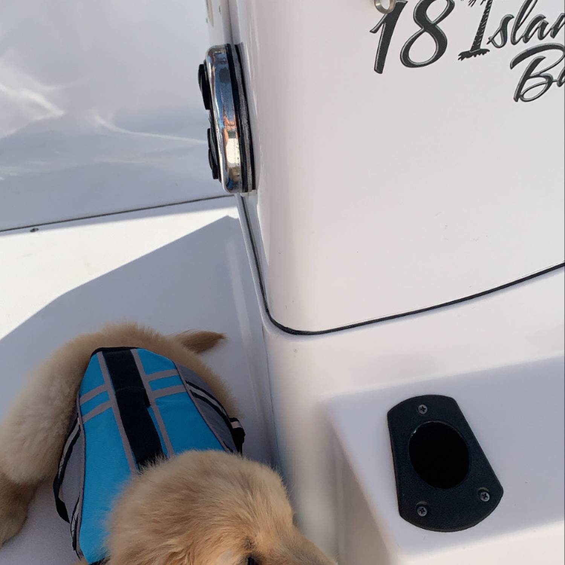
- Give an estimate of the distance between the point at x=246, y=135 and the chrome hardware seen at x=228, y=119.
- Approximately 3.0 cm.
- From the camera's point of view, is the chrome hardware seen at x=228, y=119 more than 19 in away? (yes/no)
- yes
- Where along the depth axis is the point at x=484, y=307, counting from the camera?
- It's roughly 105.4 cm from the lens.
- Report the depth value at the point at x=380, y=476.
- I'd estimate 103.3 cm.
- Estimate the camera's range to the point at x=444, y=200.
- 96.8 cm, roughly.
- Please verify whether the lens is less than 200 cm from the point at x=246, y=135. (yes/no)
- yes
